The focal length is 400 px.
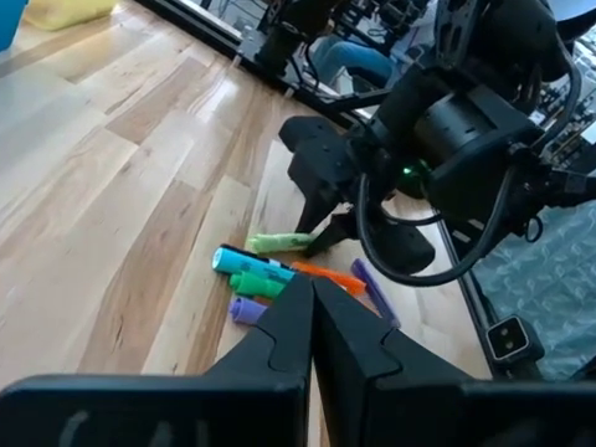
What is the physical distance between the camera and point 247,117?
58.4 cm

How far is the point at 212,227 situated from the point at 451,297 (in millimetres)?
336

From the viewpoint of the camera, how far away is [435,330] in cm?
45.9

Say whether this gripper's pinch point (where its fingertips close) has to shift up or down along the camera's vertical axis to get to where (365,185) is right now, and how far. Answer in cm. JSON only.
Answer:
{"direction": "up", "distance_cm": 5.3}

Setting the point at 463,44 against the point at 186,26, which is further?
the point at 186,26

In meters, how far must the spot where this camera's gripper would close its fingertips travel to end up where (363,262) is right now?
0.38

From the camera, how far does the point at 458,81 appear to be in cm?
29.3

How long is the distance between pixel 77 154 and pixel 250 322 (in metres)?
0.21

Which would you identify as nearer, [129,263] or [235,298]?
[129,263]

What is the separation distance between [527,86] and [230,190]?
0.28 m

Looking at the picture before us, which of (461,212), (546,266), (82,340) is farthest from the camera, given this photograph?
(546,266)

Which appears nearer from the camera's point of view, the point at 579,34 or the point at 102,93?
the point at 102,93

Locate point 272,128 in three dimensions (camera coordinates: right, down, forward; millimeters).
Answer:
(-39, -142, 602)

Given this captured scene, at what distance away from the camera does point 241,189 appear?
0.45 m

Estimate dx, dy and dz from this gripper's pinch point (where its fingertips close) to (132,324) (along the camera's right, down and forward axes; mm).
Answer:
(-116, 48, 153)

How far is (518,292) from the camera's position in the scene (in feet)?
8.88

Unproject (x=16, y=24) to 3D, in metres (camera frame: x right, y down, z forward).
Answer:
(-0.278, -0.197, 0.382)

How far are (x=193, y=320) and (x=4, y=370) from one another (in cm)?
11.8

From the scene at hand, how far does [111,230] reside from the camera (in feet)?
1.01

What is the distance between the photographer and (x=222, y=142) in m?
0.49

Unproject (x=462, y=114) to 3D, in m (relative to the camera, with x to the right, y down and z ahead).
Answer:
(0.114, -0.076, 0.286)

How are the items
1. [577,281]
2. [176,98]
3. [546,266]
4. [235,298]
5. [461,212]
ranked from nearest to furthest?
1. [461,212]
2. [235,298]
3. [176,98]
4. [577,281]
5. [546,266]

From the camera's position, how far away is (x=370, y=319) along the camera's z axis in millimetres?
80

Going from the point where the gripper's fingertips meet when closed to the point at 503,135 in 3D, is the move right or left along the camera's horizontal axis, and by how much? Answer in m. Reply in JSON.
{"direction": "right", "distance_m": 0.128}

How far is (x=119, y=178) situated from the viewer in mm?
353

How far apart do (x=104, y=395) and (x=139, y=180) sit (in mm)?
360

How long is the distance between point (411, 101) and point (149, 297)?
9.70 inches
